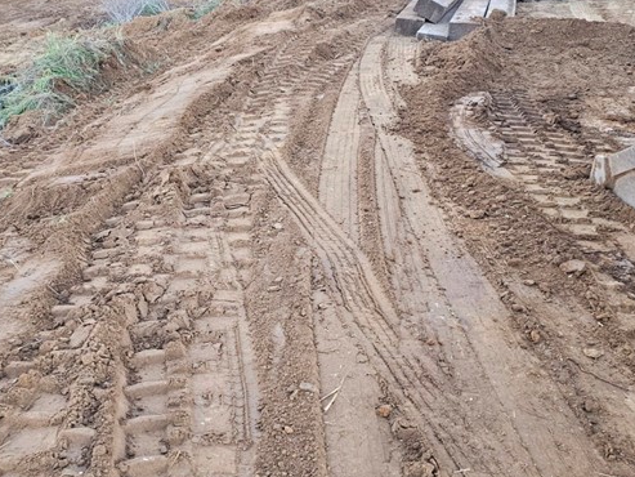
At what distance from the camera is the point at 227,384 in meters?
3.24

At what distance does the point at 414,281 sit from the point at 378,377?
884 millimetres

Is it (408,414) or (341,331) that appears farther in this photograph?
(341,331)

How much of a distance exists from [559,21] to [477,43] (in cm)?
198

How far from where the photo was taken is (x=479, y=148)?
580 cm

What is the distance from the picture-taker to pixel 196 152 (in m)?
5.86

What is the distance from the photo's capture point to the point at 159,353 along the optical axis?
3.42 meters

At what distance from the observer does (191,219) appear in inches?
189

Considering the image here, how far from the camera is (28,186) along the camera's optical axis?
5290 mm

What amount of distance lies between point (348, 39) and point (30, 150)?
4.61 metres

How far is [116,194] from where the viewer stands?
5.07m

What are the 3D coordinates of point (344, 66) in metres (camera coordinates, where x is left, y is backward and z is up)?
(-0.29, -8.23, 1.94)

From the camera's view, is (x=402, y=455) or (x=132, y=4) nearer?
(x=402, y=455)

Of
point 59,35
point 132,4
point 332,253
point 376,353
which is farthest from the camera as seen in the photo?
point 132,4

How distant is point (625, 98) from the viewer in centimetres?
697

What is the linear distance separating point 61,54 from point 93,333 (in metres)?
5.71

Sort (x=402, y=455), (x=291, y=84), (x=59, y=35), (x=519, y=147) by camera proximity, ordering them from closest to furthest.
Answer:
(x=402, y=455) → (x=519, y=147) → (x=291, y=84) → (x=59, y=35)

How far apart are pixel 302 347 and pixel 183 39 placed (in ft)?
24.0

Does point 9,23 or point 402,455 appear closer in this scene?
point 402,455

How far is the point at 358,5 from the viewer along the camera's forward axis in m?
11.3

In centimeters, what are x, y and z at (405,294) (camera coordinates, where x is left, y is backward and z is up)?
(-45, -390, -29)

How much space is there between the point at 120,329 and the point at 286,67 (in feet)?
16.8

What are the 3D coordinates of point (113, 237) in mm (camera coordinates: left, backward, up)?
(1294, -4575, 5)
